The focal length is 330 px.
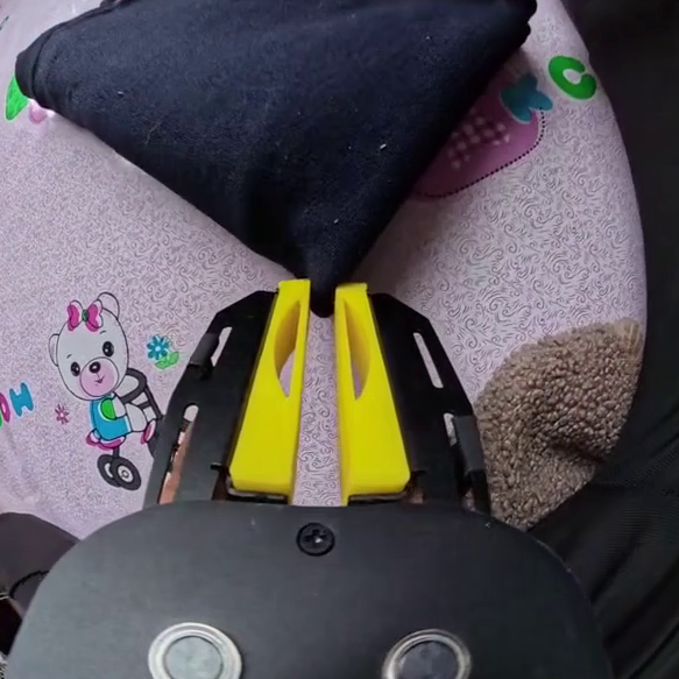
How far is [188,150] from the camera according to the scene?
0.136m

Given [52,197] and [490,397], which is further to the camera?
[52,197]

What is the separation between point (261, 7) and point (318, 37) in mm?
60

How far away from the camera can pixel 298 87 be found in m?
0.123

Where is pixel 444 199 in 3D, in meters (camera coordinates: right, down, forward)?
(0.065, -0.082, 0.179)

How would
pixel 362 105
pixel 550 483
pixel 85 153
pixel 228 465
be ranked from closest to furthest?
pixel 228 465 → pixel 362 105 → pixel 550 483 → pixel 85 153

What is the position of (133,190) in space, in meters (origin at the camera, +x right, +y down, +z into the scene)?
(-0.159, -0.111, 0.202)

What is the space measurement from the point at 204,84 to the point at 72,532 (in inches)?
18.00

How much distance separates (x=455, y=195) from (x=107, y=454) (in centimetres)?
33.8

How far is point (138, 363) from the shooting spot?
0.722 feet

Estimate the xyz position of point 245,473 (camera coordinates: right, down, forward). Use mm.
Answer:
(-20, 30, 67)

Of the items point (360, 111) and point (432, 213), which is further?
point (432, 213)

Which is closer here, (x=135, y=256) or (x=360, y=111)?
(x=360, y=111)

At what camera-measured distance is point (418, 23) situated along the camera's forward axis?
0.388 feet

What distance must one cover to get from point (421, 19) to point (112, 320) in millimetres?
295

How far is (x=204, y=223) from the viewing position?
7.89 inches

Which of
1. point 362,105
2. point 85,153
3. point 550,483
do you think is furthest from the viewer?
point 85,153

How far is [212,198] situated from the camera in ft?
0.483

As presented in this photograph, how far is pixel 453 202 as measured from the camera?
0.179 meters

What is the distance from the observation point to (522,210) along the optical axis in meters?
0.175

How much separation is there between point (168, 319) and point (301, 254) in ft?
0.400

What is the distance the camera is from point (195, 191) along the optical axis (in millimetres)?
150

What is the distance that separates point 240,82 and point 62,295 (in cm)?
24.0
